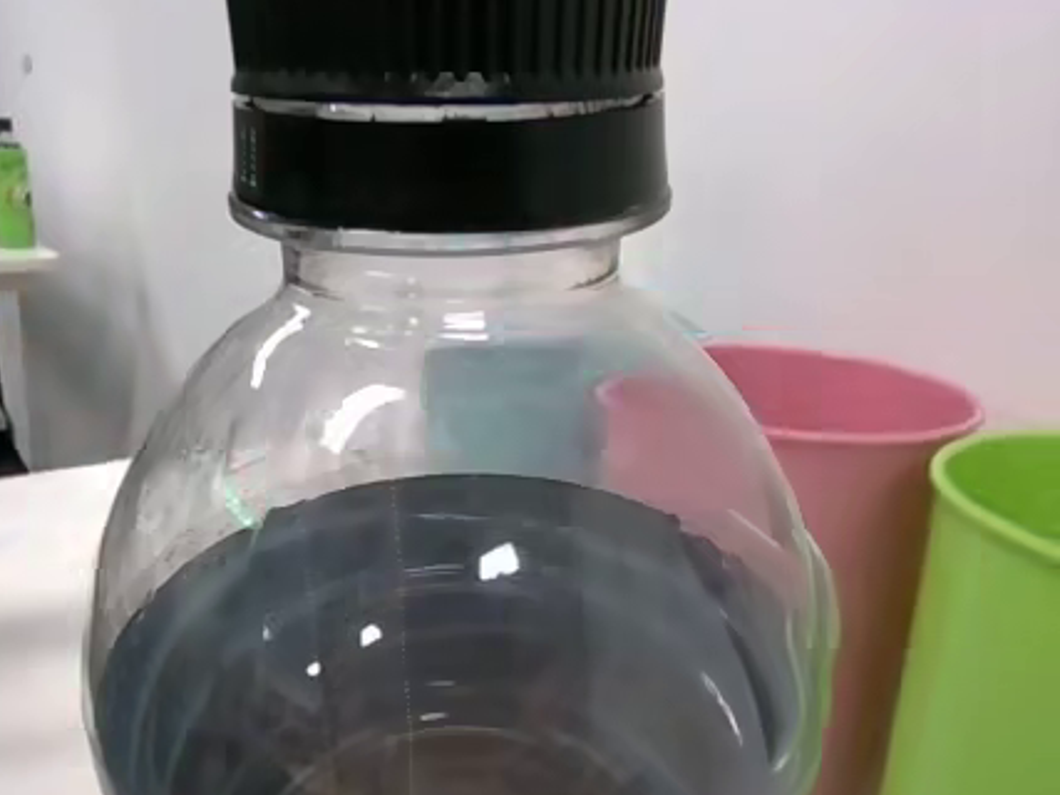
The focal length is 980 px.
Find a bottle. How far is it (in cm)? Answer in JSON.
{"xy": [6, 167], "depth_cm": 159.7}
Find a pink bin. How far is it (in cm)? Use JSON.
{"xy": [860, 453], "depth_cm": 37.7}
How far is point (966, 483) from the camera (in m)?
0.37
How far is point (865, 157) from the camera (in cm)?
49.8
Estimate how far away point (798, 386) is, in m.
0.51
